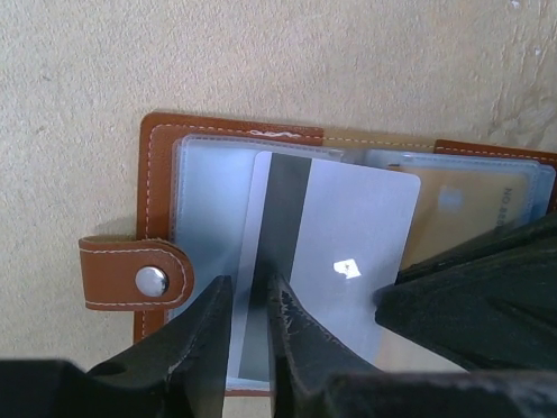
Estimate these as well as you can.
Need to know if pixel column 245, row 127 is further from the camera than pixel column 499, row 367.
A) Yes
B) No
A

Tell me whether pixel column 128, row 265 is closer to the camera than pixel column 542, row 136.
A) No
B) Yes
B

Tell me the distance from the viewpoint to pixel column 483, row 46.
A) 15.2 centimeters
B) 30.1 centimeters
A

Pixel column 542, row 136 from pixel column 499, row 367, distance?
A) 3.7 centimeters
B) 16.4 centimeters
C) 7.8 centimeters
B

camera to pixel column 485, row 42 distance pls
A) 36.2 centimeters
B) 23.4 centimeters
C) 15.2 centimeters
D) 9.8 centimeters
C

